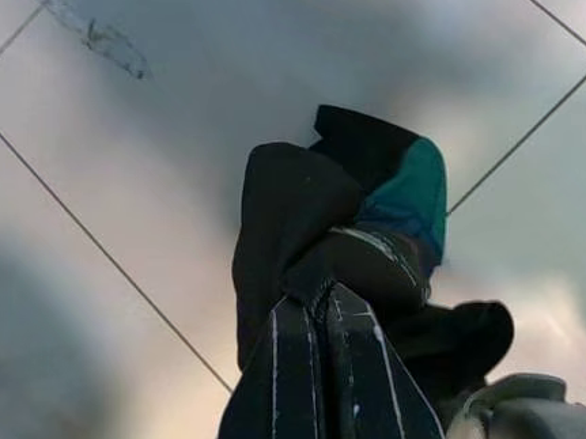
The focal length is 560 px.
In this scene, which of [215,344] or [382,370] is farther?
[215,344]

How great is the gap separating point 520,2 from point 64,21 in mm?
609

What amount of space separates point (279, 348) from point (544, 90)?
2.199 feet

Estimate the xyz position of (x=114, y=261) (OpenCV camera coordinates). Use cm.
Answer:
(-23.5, 5.5, 71.9)

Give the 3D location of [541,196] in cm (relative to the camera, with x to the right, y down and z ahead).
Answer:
(28.6, -2.7, 64.4)

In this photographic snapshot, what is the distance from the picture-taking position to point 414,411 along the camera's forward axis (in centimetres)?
7.3

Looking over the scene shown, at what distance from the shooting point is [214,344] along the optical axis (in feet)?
2.249

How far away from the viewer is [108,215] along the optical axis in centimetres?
73.3

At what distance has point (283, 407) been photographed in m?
0.072

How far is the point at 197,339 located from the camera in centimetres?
68.9

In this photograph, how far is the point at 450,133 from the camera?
66.7 centimetres

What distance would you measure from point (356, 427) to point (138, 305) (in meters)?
0.679

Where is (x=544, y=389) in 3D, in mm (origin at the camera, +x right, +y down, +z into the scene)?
(138, 94, 305)

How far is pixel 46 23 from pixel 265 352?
846 mm

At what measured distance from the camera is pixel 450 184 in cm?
65.8

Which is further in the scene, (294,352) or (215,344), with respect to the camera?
(215,344)

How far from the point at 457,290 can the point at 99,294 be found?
45.3 centimetres

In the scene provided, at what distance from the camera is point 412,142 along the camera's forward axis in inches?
25.65

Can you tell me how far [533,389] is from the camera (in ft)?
0.992

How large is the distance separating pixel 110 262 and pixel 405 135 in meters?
0.410
